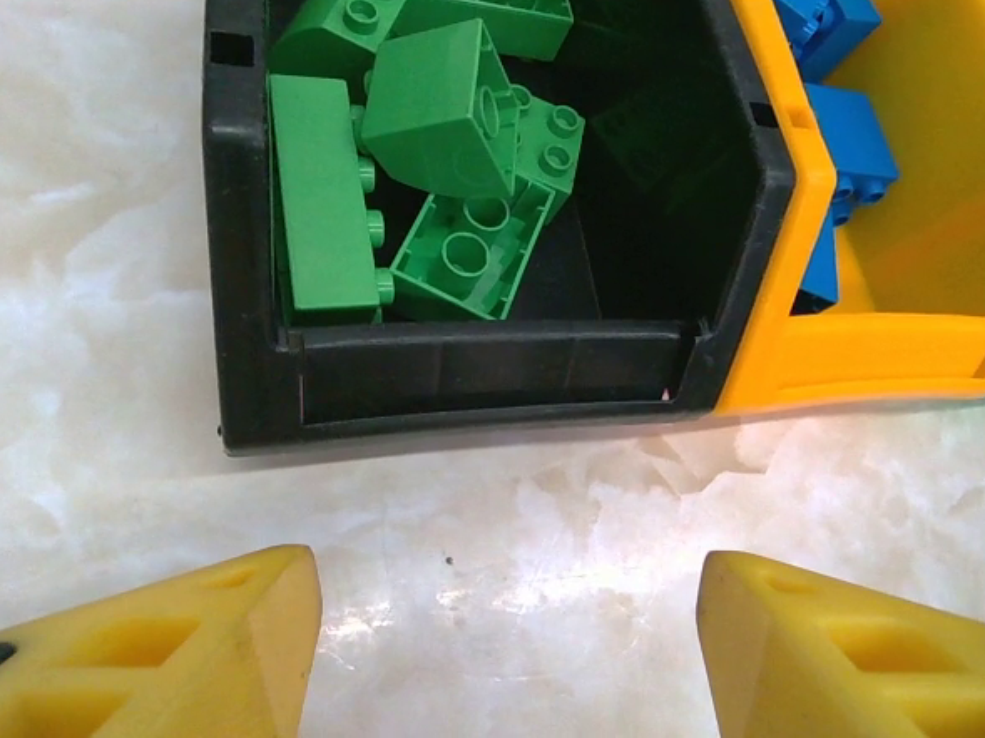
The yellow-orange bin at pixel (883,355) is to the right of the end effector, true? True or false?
True.
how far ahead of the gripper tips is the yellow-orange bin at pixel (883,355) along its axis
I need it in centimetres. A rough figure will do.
10
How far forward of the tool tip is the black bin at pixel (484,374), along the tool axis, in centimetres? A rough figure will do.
6
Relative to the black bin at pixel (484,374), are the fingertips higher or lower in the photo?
Lower.
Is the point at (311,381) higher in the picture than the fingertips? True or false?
True.
